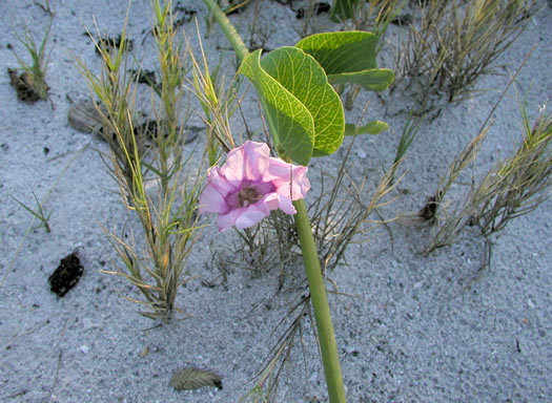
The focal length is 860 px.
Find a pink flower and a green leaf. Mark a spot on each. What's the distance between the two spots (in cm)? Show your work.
Pink flower: pixel (251, 187), depth ≈ 51.1 cm
Green leaf: pixel (297, 102), depth ≈ 48.6 cm
Difference across the image ≈ 5.4 cm
Depth difference = 51.1 - 48.6 = 2.5 cm
Straight-line distance = sqrt(difference across the image^2 + depth difference^2) = sqrt(5.4^2 + 2.5^2) = 6.0 cm
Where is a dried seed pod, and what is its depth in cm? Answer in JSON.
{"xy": [195, 379], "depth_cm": 53.5}
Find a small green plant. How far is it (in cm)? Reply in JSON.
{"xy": [32, 70], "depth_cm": 66.3}
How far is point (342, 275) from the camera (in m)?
0.591
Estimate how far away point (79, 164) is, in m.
0.634
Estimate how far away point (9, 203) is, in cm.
60.8
